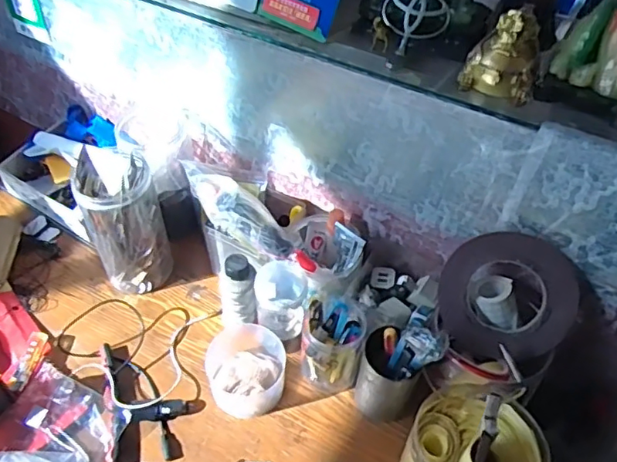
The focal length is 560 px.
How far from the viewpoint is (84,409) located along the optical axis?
2.155 ft

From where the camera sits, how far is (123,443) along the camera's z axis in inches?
25.45

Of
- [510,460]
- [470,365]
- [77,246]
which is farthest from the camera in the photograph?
[77,246]

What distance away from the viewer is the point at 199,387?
705 millimetres

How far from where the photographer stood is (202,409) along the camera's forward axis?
68.5cm

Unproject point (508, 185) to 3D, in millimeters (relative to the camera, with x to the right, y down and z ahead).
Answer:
(206, -47, 601)

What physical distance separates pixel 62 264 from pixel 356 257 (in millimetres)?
449

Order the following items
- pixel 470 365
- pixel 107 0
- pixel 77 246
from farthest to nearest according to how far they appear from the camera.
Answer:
1. pixel 77 246
2. pixel 107 0
3. pixel 470 365

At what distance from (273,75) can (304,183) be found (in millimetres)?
152

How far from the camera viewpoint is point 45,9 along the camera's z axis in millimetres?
816

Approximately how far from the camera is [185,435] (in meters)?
0.662

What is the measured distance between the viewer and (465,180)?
62.6 cm

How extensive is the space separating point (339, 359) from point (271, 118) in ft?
1.015

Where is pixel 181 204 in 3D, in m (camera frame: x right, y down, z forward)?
(-0.185, -0.038, 0.804)

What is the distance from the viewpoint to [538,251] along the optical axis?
619mm

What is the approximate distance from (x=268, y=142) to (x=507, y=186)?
30.0 cm

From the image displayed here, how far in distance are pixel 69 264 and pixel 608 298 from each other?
71.1 cm

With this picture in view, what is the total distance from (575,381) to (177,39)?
64.7 cm

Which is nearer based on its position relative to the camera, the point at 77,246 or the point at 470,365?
the point at 470,365

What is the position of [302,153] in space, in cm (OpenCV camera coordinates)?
(-0.9, -9.9, 71.8)

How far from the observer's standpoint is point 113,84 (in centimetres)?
83.5

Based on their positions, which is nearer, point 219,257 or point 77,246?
point 219,257
